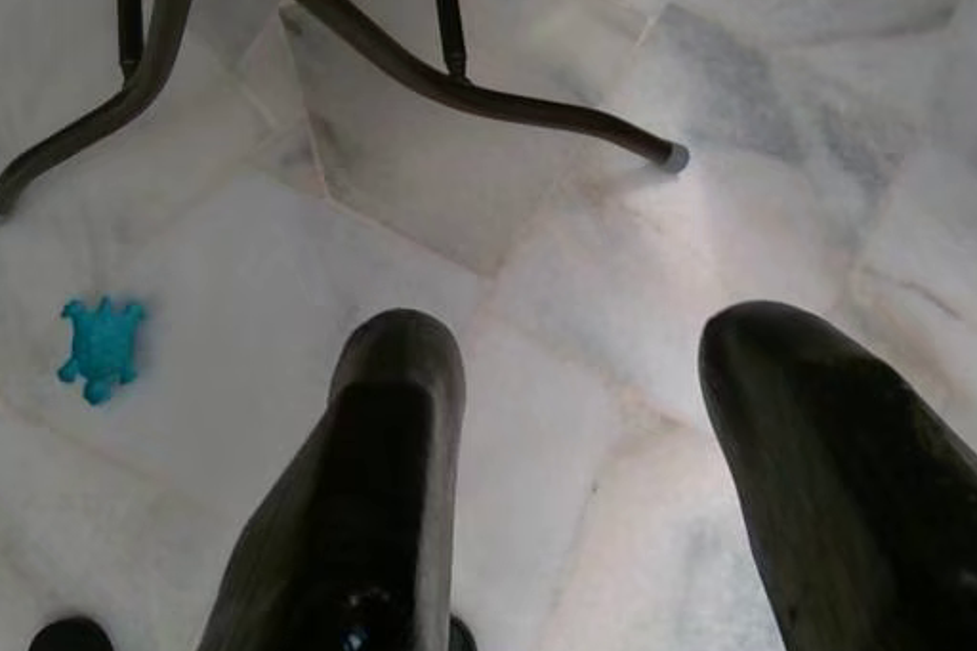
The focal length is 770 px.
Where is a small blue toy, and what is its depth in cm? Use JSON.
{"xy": [102, 346], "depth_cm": 65.4}
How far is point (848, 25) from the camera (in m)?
0.777
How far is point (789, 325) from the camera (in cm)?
9.0
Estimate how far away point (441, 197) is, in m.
0.710
